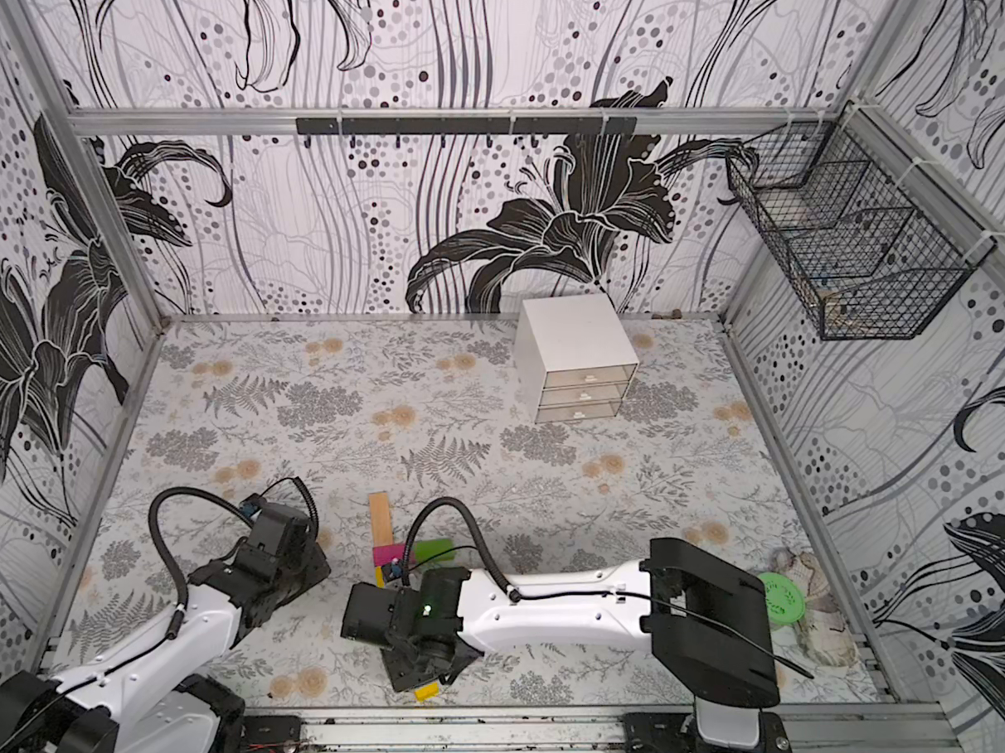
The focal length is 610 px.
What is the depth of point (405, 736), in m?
0.770
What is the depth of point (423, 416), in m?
1.087
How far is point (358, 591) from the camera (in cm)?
64.4
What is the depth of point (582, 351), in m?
0.986
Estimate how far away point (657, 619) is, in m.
0.451
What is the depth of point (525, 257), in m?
1.178
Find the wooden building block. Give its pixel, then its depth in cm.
(381, 509), 95.6 cm
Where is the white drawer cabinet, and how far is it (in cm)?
(576, 357), 98.1 cm
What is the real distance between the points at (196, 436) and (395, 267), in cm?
49.0
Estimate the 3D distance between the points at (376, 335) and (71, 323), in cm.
53.4
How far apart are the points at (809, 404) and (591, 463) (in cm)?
39.7
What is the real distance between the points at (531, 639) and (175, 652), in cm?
31.2
